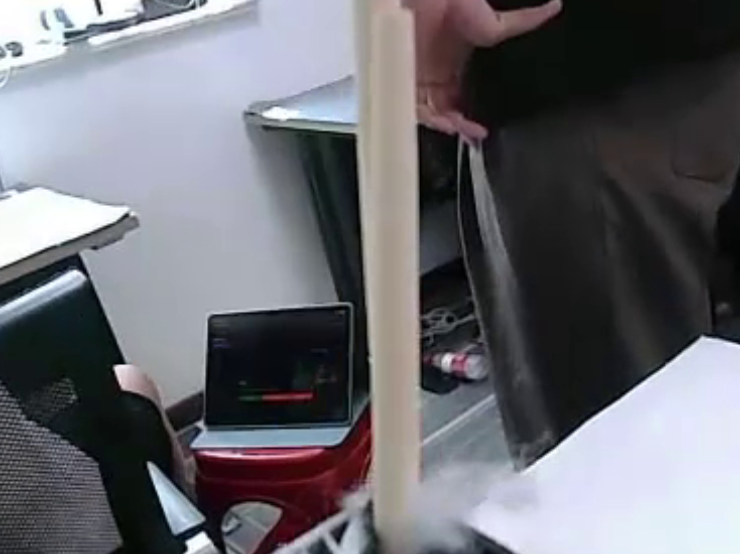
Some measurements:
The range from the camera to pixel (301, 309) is 1.4 meters.
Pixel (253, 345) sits 1.4 meters from the camera.
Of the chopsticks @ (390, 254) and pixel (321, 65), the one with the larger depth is pixel (321, 65).
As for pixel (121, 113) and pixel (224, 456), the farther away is pixel (121, 113).
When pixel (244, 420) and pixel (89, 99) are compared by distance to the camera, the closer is pixel (244, 420).
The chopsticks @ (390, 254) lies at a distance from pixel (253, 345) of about 1.3 meters.
